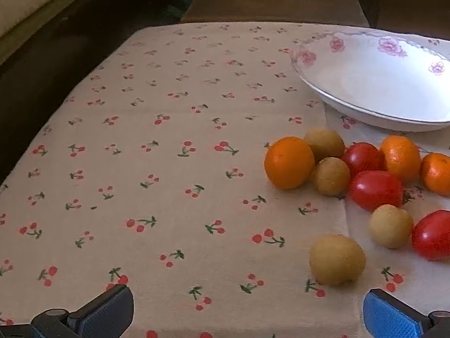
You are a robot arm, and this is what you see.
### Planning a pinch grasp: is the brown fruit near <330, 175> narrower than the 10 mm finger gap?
No

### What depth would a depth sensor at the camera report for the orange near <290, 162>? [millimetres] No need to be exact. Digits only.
227

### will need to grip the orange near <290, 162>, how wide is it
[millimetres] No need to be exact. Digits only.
34

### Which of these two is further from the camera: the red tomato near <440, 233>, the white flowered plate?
white flowered plate

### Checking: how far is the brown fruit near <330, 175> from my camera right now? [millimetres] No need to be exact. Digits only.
228

